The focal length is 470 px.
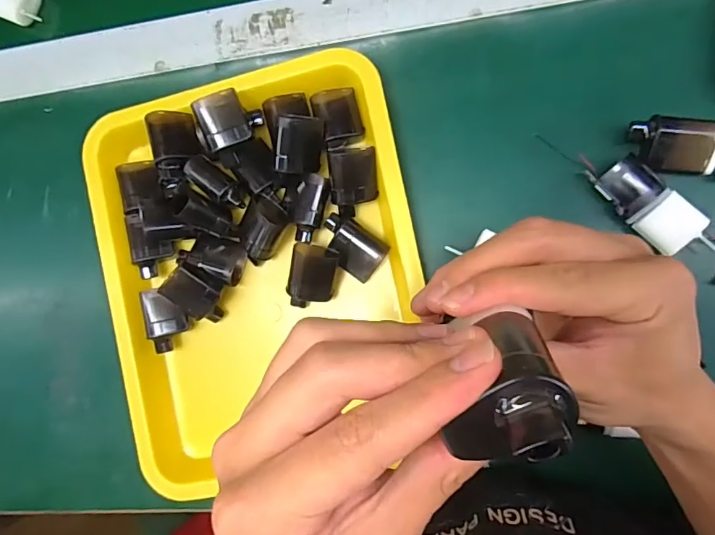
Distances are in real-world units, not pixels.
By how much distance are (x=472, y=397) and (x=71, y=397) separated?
0.449 metres

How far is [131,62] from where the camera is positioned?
1.443ft

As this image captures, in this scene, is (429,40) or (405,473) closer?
(405,473)

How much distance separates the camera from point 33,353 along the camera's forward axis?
0.454 m

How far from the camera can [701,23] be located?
1.184ft

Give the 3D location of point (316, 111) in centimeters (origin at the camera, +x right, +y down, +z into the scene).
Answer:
(-3.3, -12.7, 38.5)

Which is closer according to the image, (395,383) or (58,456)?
(395,383)

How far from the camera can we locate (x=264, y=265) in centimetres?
40.9

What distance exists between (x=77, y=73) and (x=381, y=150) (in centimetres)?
31.1

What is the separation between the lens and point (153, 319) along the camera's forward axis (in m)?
0.399

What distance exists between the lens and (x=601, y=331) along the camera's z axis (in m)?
0.181

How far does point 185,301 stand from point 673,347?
1.125 ft

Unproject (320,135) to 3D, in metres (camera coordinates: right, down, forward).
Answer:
(-0.029, -0.105, 0.376)

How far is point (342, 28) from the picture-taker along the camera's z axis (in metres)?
0.402

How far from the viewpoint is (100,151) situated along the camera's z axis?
0.408 meters

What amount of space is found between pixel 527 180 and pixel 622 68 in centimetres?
11.5

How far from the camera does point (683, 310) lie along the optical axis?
0.573ft

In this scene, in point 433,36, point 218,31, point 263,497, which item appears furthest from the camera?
point 218,31

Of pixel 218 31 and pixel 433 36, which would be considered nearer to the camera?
pixel 433 36

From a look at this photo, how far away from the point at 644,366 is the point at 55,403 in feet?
1.609

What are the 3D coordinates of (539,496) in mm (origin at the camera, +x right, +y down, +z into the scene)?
(125, 158, 327)

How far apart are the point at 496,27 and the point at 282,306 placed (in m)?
0.288

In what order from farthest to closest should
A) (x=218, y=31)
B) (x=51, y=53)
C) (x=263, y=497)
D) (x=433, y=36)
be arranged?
(x=51, y=53)
(x=218, y=31)
(x=433, y=36)
(x=263, y=497)
